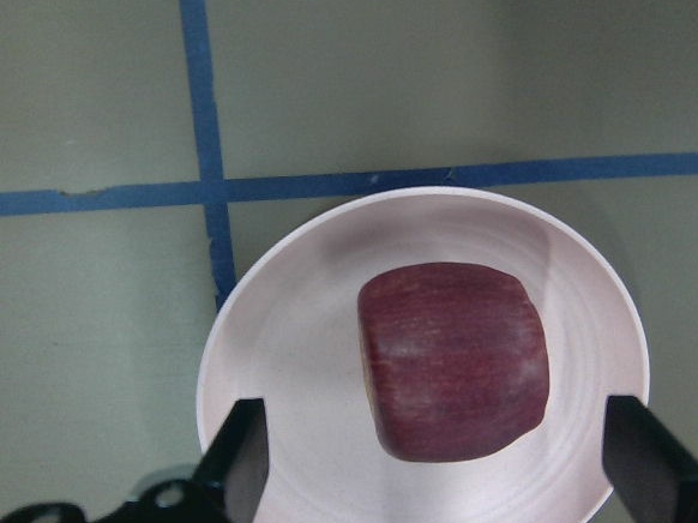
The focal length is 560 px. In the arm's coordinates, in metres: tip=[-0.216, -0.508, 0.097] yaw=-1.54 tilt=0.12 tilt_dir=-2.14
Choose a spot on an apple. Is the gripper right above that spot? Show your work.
Apple: pixel (452, 361)
Going straight down, the gripper lands at: (422, 375)
Gap right in the image ≈ 0.010 m
Gap up in the image ≈ 0.004 m
Image right, in the arm's axes = (cos(yaw), sin(yaw)) = (cos(-1.54), sin(-1.54)) = (0.031, -1.000)
Image up, in the arm's axes = (-sin(yaw), cos(yaw)) = (1.000, 0.031)
Move = gap right · image right + gap up · image up = 0.010 · (0.031, -1.000) + 0.004 · (1.000, 0.031) = (0.004, -0.010) m
Target = tip + move = (-0.216, -0.508) + (0.004, -0.010) = (-0.212, -0.518) m
Length of the move = √(0.004² + (-0.010)²) = 0.011 m
Lined up (within 0.02 m)? 0.011 < 0.02, so yes
